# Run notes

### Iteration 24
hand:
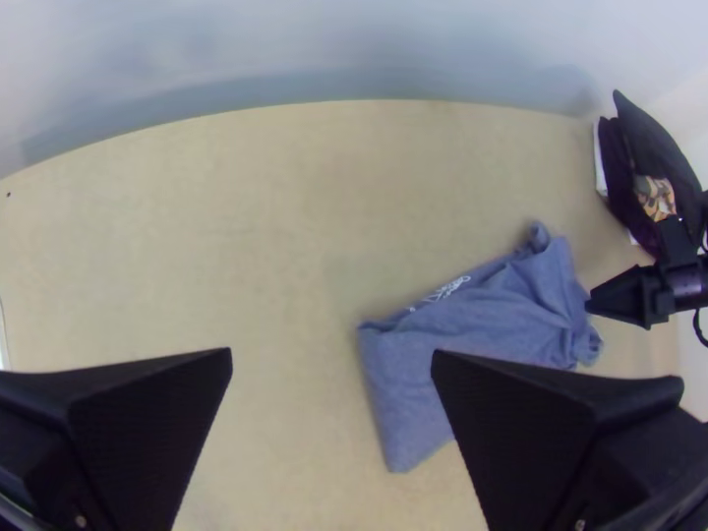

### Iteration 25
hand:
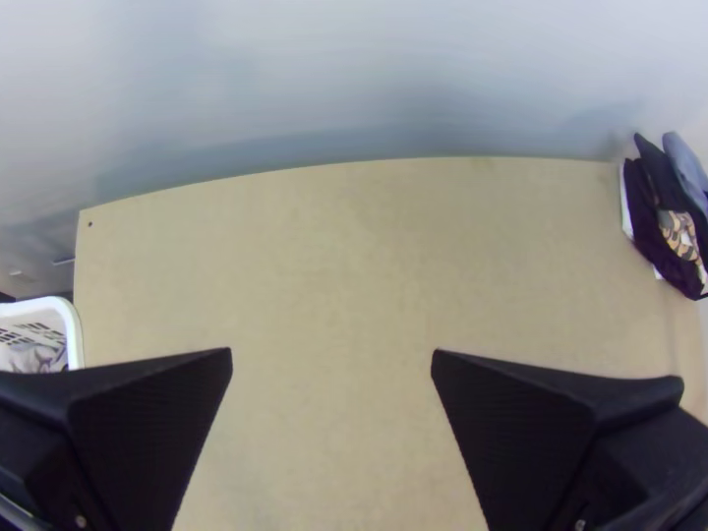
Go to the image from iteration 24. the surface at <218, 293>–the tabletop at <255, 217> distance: 0.08 metres
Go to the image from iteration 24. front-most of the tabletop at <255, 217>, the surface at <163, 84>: the tabletop at <255, 217>
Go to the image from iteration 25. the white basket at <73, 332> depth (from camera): 0.30 metres
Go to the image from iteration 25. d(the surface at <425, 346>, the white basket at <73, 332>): 0.43 metres
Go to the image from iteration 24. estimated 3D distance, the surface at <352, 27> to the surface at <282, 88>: 0.15 metres
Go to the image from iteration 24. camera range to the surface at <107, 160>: 0.29 metres
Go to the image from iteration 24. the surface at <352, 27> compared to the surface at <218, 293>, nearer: the surface at <218, 293>
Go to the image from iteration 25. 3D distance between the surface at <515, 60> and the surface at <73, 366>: 0.77 metres
